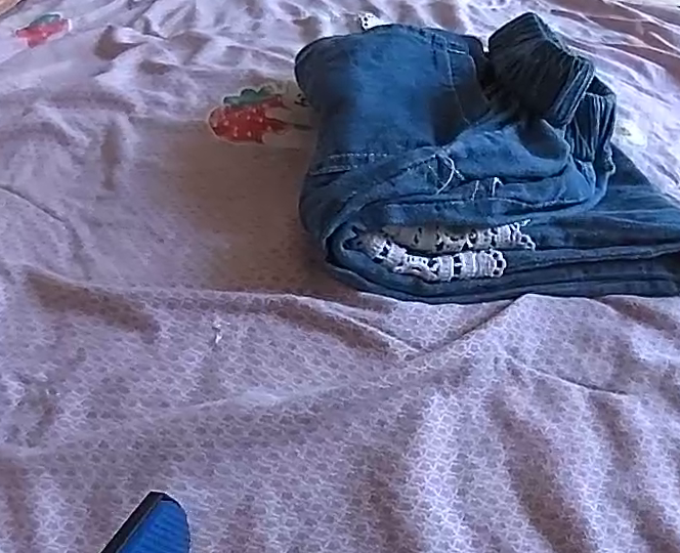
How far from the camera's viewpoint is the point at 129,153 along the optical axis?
33.4cm

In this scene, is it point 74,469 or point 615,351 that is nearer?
point 74,469

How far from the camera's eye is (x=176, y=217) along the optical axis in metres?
0.288

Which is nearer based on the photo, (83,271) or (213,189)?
(83,271)

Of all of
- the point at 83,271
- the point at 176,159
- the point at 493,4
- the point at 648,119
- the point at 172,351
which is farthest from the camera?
the point at 493,4

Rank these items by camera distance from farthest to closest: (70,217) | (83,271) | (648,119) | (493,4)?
(493,4) → (648,119) → (70,217) → (83,271)

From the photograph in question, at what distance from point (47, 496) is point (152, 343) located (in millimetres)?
67

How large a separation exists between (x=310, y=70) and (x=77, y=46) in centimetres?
27.2

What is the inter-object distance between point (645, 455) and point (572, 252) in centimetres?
8.7

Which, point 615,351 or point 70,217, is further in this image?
point 70,217

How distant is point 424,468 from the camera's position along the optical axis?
192 mm

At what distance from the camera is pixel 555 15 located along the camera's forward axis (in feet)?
2.018

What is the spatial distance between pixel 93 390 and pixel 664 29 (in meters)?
0.637

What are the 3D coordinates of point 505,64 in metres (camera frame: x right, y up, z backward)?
(0.078, 0.105, -0.289)

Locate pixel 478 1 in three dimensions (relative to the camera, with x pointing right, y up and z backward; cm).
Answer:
(13.7, 29.4, -61.4)

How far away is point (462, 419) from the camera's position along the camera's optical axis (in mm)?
205

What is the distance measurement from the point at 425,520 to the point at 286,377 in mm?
68

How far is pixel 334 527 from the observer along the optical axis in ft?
0.587

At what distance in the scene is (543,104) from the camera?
0.268m

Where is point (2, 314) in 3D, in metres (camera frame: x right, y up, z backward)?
(-0.139, -0.013, -0.232)

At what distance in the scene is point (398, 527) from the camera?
0.179 m

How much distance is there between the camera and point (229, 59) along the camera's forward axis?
1.367 feet

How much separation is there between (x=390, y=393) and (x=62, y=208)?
196 millimetres
